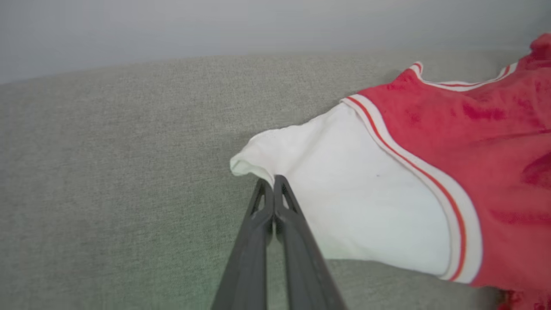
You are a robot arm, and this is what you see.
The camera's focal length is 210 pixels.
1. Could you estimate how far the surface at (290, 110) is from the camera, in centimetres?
I'd estimate 21.7 cm.
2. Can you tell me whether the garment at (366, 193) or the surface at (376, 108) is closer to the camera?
The garment at (366, 193) is closest.
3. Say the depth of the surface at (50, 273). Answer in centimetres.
That's 14.4 cm.
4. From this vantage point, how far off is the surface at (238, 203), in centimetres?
Maybe 17.0 cm.
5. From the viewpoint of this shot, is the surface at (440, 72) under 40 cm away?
yes
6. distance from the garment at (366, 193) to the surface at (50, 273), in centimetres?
23.6 cm
